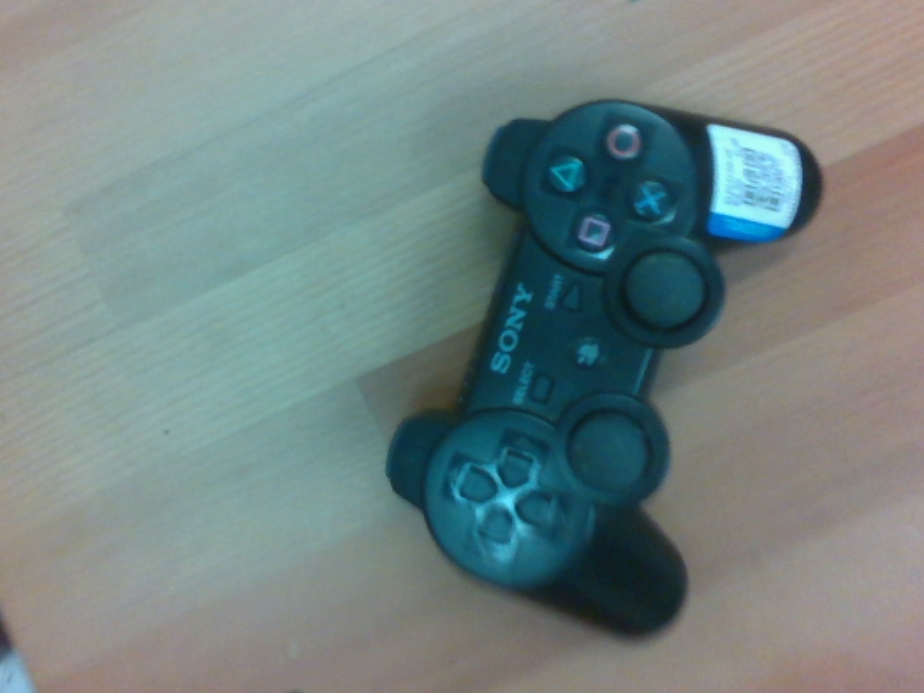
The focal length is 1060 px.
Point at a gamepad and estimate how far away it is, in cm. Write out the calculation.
Position in the image: (530, 477)
Endpoints: (512, 588), (675, 111)
Size in pixels = √((675 - 512)² + (588 - 111)²) = 504 px
Actual size ≈ 13.4 cm
Distance = focal length · actual size / size in pixels = 1060 · 13.4 / 504 = 28.2 cm
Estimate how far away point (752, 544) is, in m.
0.32
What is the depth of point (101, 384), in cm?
33.2
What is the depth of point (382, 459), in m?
0.33
